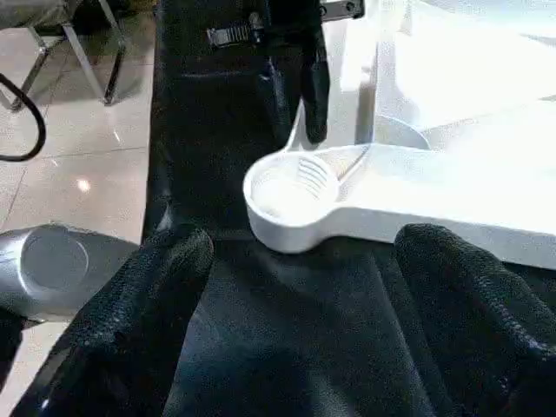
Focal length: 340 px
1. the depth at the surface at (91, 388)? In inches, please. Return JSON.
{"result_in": 2.1}
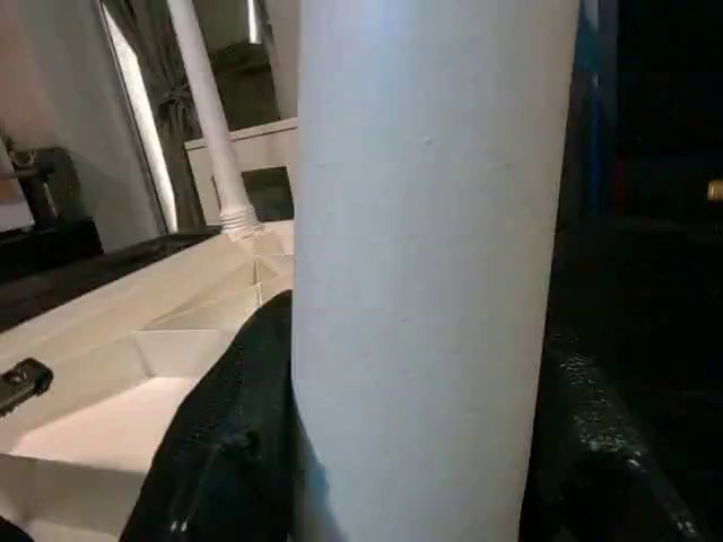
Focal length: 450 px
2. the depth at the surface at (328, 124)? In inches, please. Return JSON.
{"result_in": 2.5}
